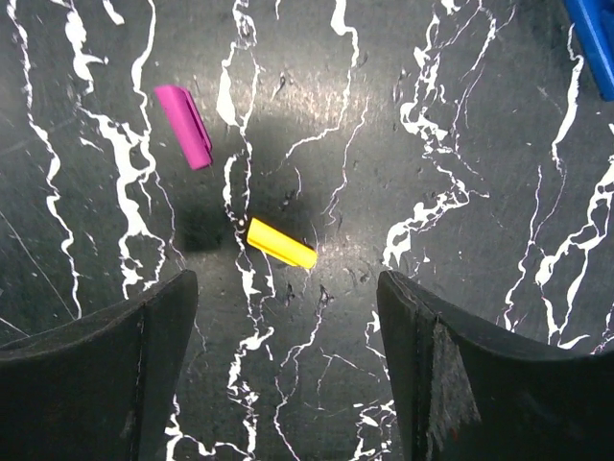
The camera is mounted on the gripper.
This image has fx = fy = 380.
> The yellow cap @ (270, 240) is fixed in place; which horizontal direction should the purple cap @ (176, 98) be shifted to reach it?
right
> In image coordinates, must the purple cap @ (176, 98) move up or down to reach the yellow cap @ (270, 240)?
down
